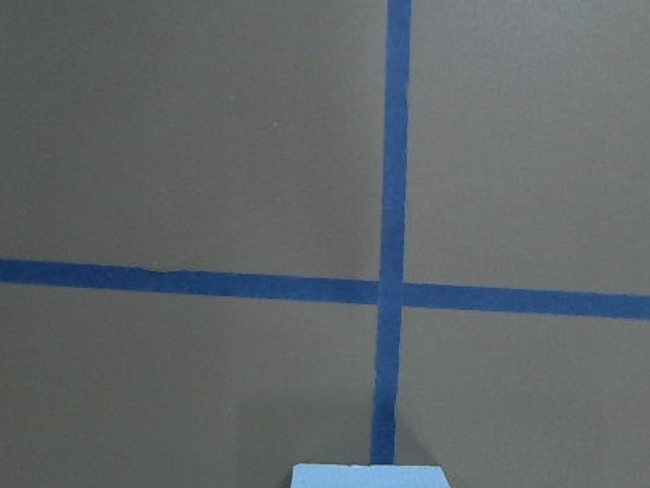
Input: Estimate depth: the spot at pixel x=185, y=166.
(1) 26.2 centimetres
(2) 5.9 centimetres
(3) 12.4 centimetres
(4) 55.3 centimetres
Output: 1
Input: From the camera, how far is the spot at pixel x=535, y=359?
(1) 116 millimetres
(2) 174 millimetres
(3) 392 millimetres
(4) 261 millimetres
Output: 4
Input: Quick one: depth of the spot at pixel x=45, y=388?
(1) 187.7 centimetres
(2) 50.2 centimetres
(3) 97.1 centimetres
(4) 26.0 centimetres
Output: 4
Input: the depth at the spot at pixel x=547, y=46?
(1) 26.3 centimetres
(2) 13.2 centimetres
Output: 1
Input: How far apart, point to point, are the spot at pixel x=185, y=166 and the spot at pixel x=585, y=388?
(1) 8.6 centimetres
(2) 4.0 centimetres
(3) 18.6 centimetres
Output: 3
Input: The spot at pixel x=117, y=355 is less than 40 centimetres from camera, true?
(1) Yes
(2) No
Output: 1
